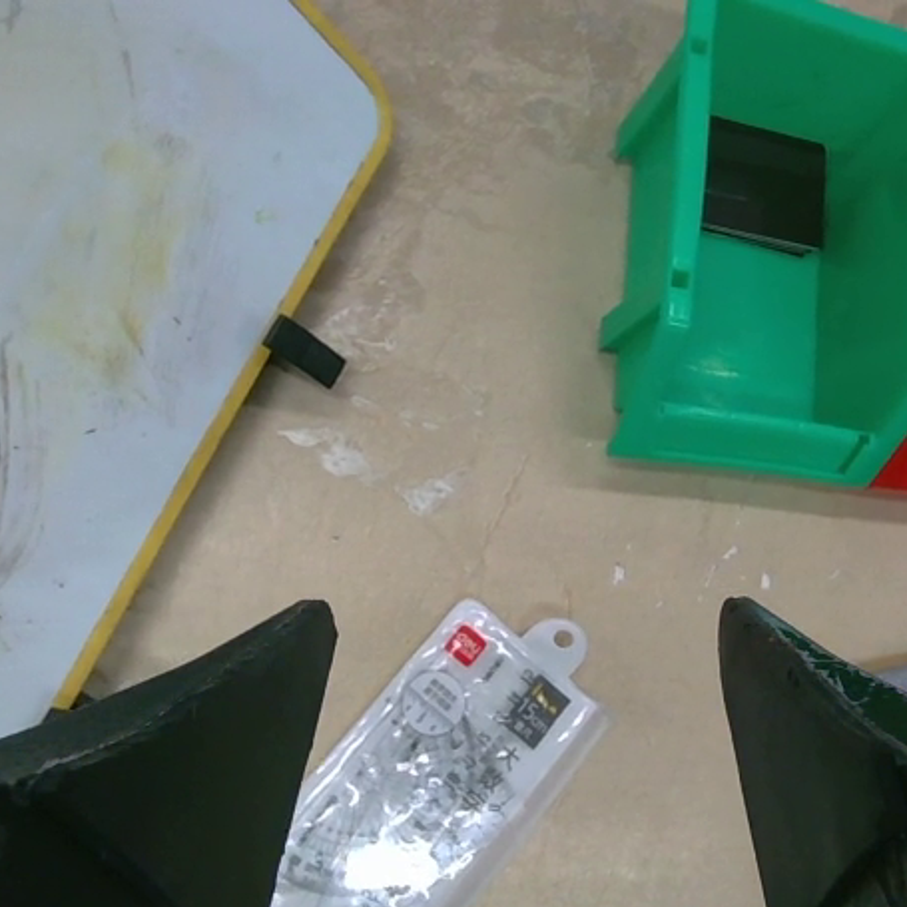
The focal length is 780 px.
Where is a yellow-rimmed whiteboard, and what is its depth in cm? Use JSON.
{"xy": [146, 168], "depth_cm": 24.1}
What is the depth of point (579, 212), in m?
0.35
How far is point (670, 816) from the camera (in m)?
0.33
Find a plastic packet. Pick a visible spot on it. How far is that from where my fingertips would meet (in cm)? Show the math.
Where the fingertips would meet: at (523, 616), depth ≈ 14.8 cm
Plastic packet: at (451, 766), depth ≈ 30.3 cm
Forward = object depth - fingertip depth = 30.3 - 14.8 = 15.5 cm
Right of the fingertips ≈ -3.7 cm
Down from the fingertips ≈ 8.5 cm
Distance = √(forward² + right² + down²) = √(15.5² + (-3.7)² + 8.5²) = 18.1 cm
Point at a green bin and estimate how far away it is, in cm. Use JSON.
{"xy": [766, 359], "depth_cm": 36.7}
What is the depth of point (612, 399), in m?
0.34
